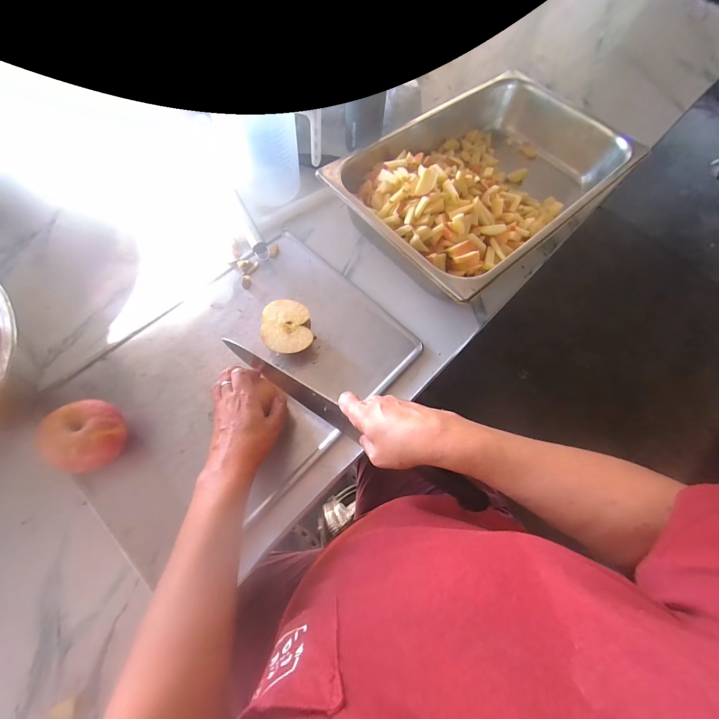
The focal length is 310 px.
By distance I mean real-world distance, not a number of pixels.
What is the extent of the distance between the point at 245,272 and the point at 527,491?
0.49 m

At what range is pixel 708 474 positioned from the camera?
3.576 ft

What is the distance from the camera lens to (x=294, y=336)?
43.8 centimetres

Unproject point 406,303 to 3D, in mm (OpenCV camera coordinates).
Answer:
(79, -94, 512)

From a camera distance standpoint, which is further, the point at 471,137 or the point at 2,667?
the point at 471,137

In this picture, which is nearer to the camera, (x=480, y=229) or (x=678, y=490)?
(x=678, y=490)

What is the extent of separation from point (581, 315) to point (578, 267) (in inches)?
8.43

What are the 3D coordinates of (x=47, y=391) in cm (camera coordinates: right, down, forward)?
(-40.8, 4.2, 39.9)

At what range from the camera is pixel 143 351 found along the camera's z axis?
1.475ft

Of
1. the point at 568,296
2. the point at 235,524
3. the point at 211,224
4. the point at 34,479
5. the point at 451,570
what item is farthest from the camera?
the point at 568,296

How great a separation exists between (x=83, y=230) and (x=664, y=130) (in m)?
1.25

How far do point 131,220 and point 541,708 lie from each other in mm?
729

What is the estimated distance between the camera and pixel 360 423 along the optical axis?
0.32 meters

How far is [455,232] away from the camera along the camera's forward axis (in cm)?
44.9

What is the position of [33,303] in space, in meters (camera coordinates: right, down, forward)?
(-0.489, -0.084, 0.459)

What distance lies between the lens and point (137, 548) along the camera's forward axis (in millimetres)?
354

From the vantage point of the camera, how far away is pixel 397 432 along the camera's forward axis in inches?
11.46

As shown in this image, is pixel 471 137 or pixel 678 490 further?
pixel 471 137

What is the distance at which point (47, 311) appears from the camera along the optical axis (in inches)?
18.03

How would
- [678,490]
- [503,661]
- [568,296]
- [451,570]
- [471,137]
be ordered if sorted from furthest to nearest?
[568,296], [471,137], [678,490], [451,570], [503,661]

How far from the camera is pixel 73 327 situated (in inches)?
17.90

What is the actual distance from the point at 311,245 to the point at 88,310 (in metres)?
0.36

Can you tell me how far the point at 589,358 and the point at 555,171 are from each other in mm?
1023
